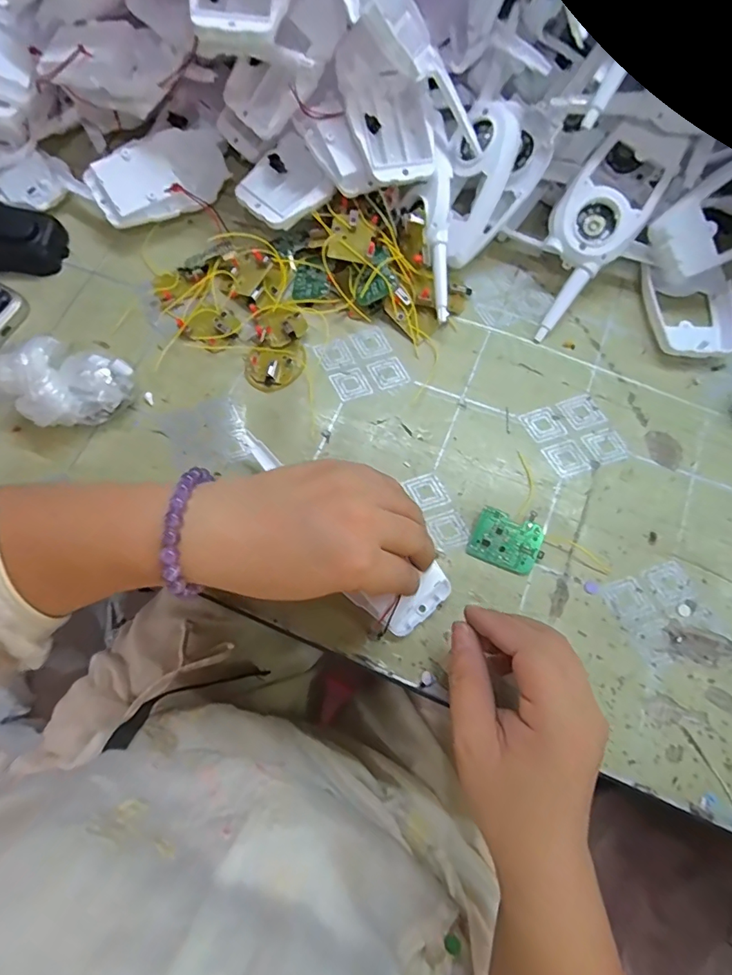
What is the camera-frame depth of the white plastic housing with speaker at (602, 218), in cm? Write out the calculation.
Opposite edges: (677, 137), (536, 341)
True size parallel to the image plane ~ 18.1 cm
Apparent size = sqrt((677 - 536)**2 + (341 - 137)**2) = 248 px
Focal length ~ 470 px
Depth = focal length * true size / apparent size = 470 * 18.1 / 248 = 34.3 cm
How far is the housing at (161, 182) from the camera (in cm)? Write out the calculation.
Opposite edges: (91, 195), (223, 156)
True size parallel to the image plane ~ 11.5 cm
Apparent size = sqrt((223 - 91)**2 + (195 - 156)**2) = 138 px
Depth = focal length * true size / apparent size = 470 * 11.5 / 138 = 39.2 cm
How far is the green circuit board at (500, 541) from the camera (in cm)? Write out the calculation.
Opposite edges: (472, 530), (539, 553)
True size parallel to the image plane ~ 4.7 cm
Apparent size = sqrt((539 - 472)**2 + (553 - 530)**2) = 71 px
Depth = focal length * true size / apparent size = 470 * 4.7 / 71 = 31.1 cm
